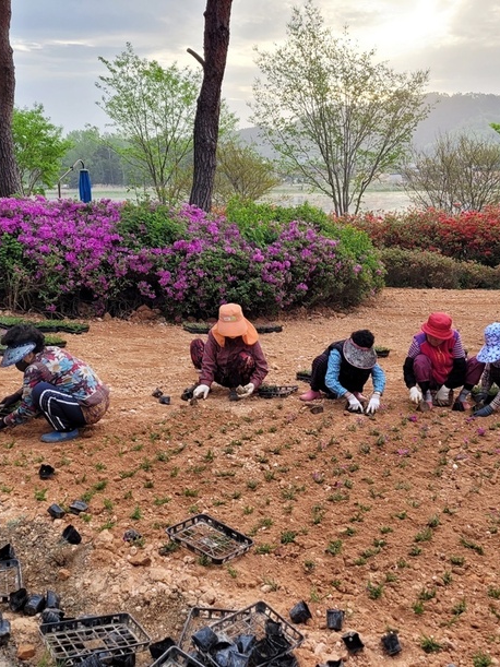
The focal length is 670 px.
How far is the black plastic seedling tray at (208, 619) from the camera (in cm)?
286.7
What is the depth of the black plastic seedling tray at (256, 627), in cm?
279.7
